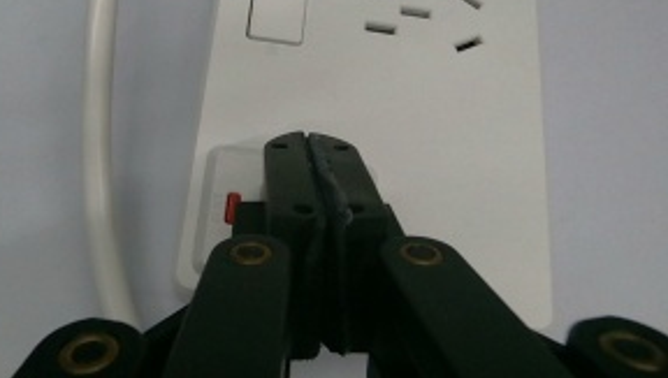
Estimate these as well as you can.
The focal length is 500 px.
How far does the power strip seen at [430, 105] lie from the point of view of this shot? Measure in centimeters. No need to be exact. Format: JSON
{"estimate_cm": 13}
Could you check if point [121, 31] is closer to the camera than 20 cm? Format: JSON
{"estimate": true}
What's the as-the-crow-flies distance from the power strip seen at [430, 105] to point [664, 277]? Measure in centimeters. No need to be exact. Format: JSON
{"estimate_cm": 9}
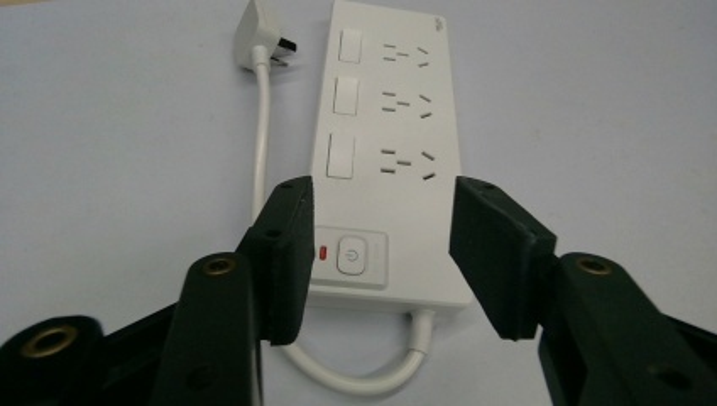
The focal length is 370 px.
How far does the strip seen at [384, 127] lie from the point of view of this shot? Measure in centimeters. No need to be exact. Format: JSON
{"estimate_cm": 22}
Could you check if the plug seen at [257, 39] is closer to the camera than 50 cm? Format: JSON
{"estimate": true}
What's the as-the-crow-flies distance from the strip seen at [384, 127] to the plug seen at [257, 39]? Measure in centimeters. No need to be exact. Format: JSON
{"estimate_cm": 10}
